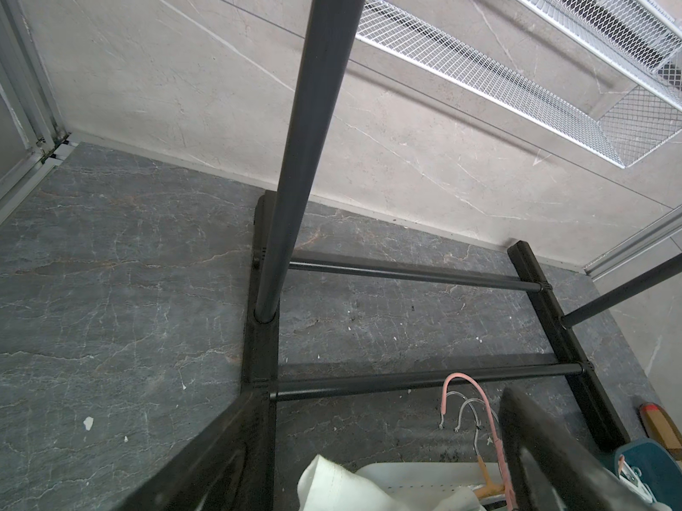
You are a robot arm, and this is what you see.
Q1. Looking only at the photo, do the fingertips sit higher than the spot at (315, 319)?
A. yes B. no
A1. B

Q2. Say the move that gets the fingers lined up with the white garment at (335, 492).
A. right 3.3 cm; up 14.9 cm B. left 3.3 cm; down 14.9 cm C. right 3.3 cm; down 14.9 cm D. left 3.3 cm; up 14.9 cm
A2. B

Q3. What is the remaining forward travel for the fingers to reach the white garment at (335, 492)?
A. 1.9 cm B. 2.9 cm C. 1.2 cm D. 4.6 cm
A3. D

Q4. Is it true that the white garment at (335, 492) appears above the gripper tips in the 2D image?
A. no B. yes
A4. A

